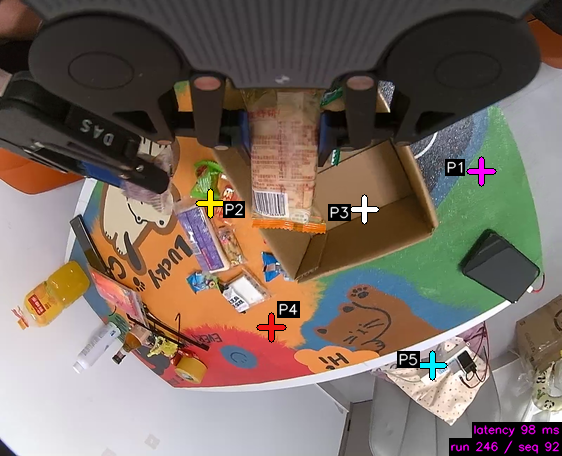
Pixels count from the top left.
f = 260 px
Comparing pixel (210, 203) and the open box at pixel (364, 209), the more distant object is pixel (210, 203).
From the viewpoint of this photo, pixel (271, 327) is 450 mm away.
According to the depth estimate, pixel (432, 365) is 640 mm from the camera.
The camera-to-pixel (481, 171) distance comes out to 246 mm.
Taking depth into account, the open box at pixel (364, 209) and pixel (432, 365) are 689 mm apart.
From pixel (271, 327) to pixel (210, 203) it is 248 mm.
